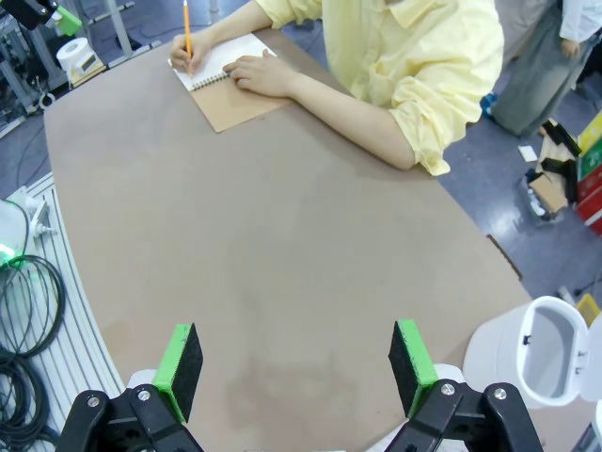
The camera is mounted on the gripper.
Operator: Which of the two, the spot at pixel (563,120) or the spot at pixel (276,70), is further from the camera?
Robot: The spot at pixel (563,120)
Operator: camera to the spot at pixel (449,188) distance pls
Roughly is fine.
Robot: Around 1692 mm
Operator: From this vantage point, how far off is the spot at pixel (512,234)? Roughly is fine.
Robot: Around 1597 mm
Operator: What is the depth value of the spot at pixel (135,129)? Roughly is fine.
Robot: Around 583 mm
